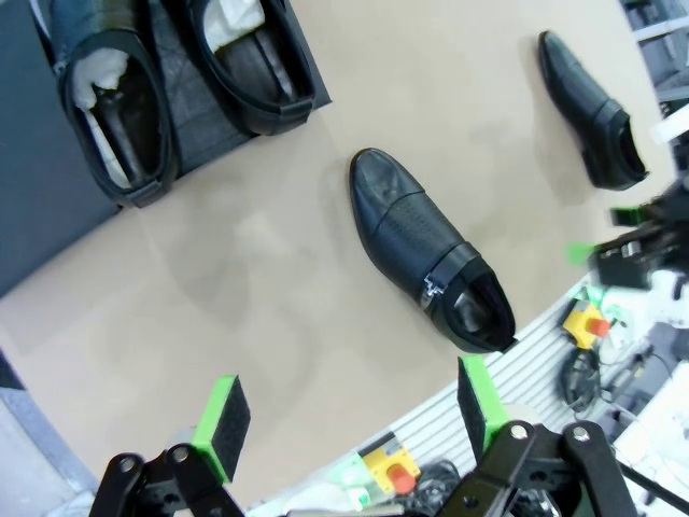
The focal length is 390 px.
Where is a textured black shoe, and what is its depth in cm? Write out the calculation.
Location: (410, 241)
Edge pixels: (350, 169), (504, 349)
Span in the image = sqrt((504 - 350)^2 + (349 - 169)^2) = 237 px
Actual span ≈ 26.2 cm
Depth = focal length * actual span / span in the image = 390 * 26.2 / 237 = 43.1 cm
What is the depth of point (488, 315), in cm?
43.0
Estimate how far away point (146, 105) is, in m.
0.26
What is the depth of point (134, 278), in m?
0.38
